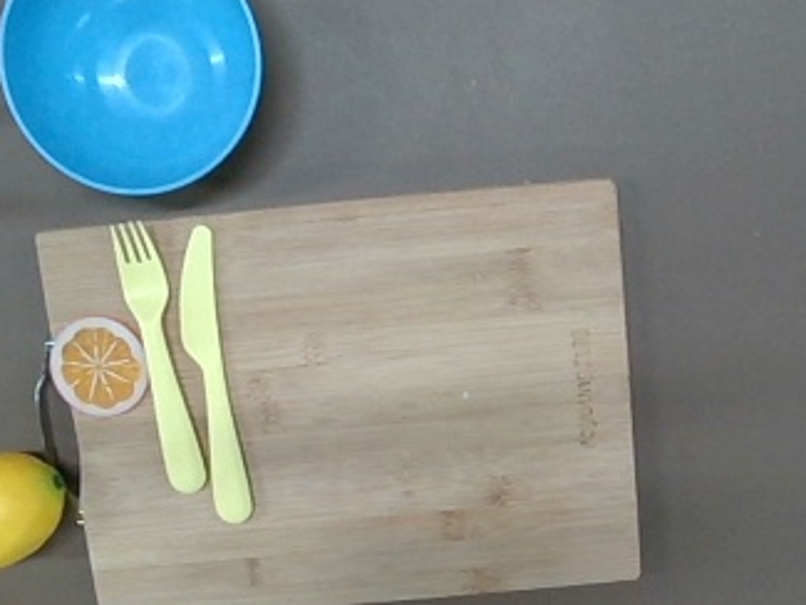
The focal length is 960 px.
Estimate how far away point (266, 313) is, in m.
0.552
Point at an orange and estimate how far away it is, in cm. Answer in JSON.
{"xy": [95, 363], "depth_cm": 55.5}
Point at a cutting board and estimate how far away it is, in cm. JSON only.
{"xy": [425, 345], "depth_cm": 55.5}
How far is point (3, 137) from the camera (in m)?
0.547
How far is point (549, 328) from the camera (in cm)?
55.3
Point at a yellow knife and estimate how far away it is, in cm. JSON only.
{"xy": [199, 301], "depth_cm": 54.9}
